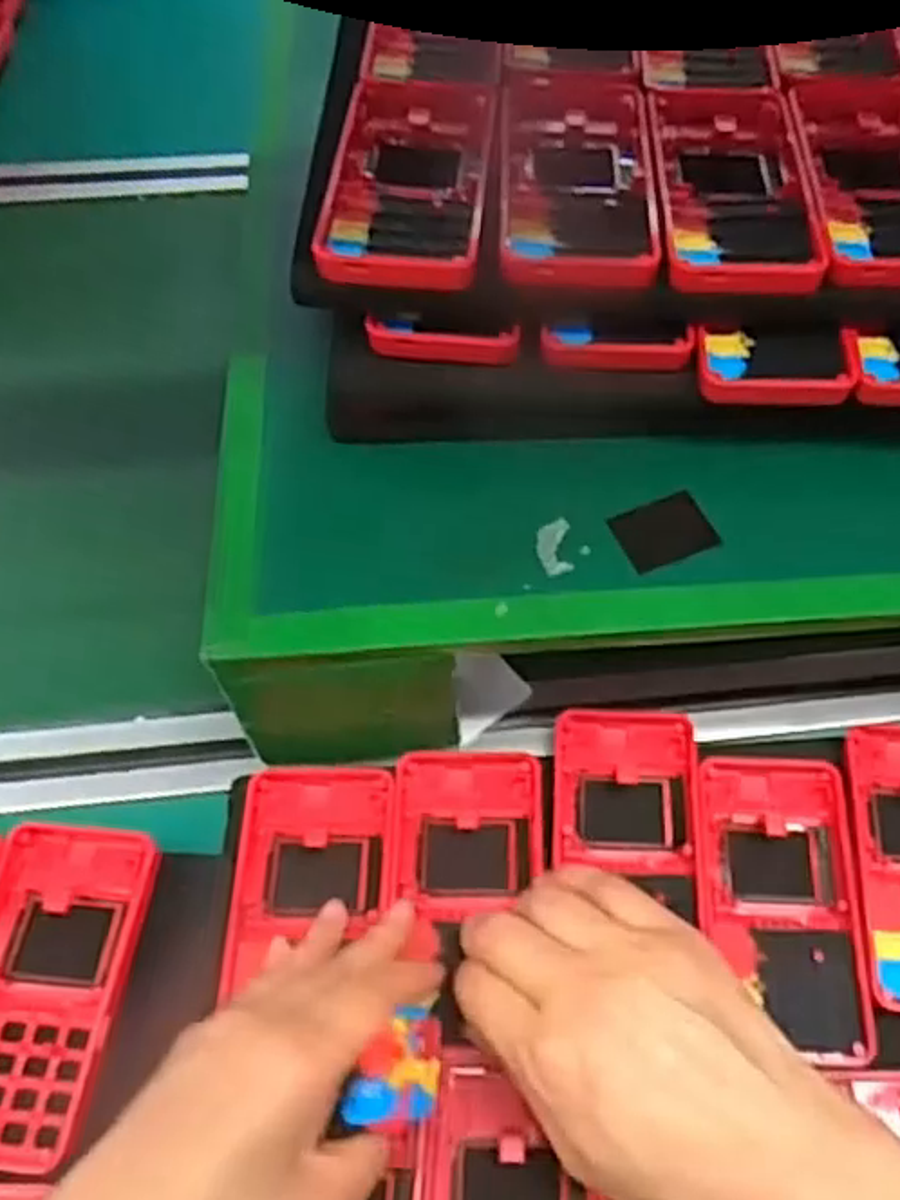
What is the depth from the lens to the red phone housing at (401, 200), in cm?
42.9
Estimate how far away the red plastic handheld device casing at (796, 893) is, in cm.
42.1
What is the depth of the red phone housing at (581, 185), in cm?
43.6
